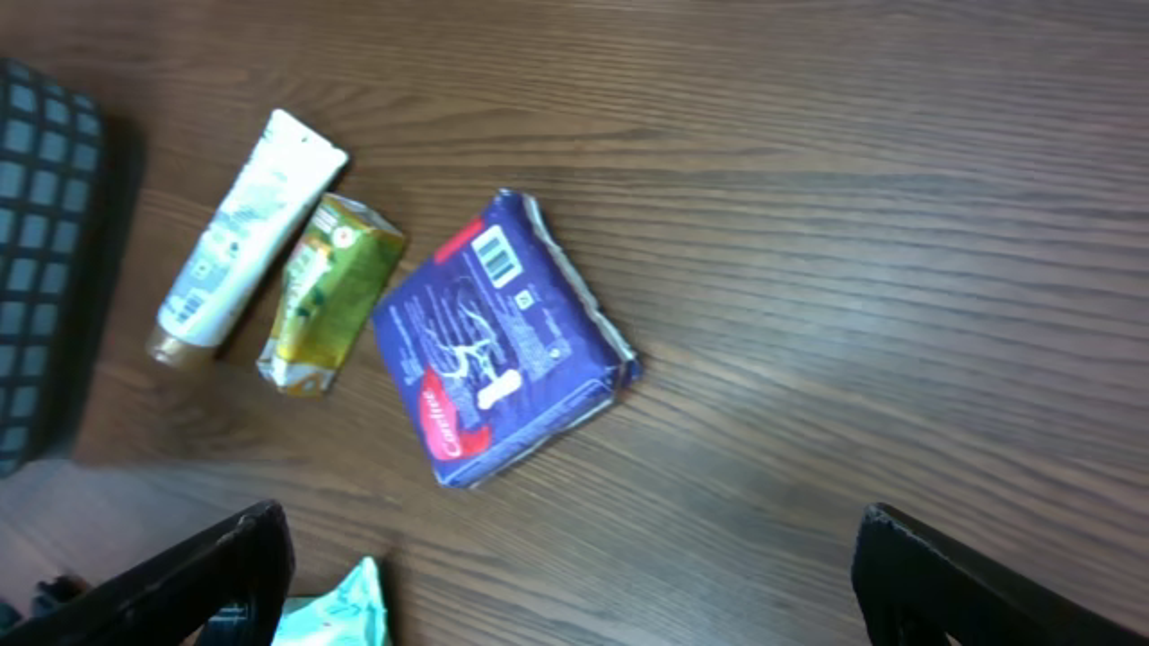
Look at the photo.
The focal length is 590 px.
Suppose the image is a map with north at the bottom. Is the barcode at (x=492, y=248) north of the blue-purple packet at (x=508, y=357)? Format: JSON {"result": "no"}
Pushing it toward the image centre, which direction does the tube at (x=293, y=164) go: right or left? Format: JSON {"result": "right"}
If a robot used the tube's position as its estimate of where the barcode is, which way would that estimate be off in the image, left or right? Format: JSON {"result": "left"}
